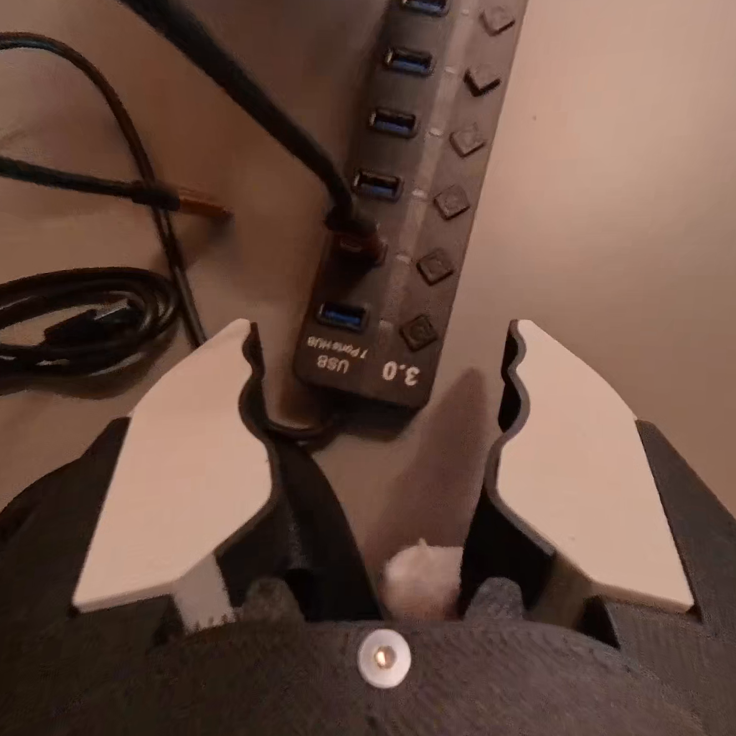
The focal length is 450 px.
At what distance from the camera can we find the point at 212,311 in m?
0.17

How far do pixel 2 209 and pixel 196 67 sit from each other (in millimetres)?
93

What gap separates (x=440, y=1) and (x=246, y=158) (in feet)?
0.29

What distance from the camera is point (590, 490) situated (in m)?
0.07

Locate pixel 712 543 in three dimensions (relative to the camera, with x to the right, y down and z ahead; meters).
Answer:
(0.052, 0.026, 0.066)

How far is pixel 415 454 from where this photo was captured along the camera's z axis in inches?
6.37

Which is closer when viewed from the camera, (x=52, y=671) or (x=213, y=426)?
(x=52, y=671)

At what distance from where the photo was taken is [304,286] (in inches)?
6.60

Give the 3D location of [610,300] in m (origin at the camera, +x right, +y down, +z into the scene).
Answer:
(0.090, -0.025, 0.160)

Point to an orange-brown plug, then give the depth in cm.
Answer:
(203, 209), 15.8 cm

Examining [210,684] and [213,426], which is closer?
[210,684]

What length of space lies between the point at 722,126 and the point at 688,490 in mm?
162

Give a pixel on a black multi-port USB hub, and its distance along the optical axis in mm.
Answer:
(451, 141), 142 mm

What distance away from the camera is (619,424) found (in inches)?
3.42

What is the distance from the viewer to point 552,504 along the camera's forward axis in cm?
7.2

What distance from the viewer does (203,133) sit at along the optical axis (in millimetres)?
173

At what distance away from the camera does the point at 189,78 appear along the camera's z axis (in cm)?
17.4

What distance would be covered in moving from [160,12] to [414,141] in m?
0.10
